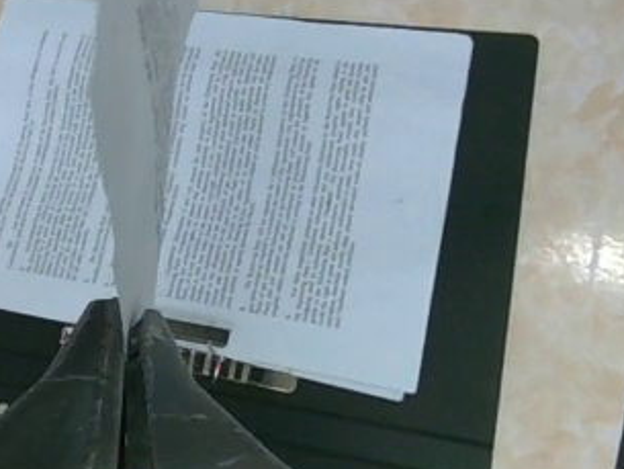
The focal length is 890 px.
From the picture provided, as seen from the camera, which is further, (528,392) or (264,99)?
(264,99)

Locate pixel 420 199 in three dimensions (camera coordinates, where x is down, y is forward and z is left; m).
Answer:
(-0.020, 0.518, -0.057)

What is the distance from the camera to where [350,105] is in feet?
1.747

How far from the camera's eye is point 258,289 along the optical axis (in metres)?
0.505

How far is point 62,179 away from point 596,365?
1.036 feet

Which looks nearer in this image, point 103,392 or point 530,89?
point 103,392

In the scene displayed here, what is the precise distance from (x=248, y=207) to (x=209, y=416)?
1.406ft

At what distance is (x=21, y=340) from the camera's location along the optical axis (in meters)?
0.509

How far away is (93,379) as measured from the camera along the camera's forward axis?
106 millimetres

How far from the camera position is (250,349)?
495mm

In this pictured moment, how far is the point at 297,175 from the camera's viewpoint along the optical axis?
0.528 meters

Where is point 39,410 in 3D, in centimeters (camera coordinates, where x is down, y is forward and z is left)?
(2.0, 9.4, 3.0)

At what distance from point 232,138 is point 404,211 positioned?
109 millimetres

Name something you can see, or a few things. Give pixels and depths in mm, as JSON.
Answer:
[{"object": "black folder", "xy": [496, 240], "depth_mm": 511}]

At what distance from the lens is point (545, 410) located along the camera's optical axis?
0.486 m

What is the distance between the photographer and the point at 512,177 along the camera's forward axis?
20.49 inches

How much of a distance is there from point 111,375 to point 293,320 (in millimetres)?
390

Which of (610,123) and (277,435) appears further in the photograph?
(610,123)
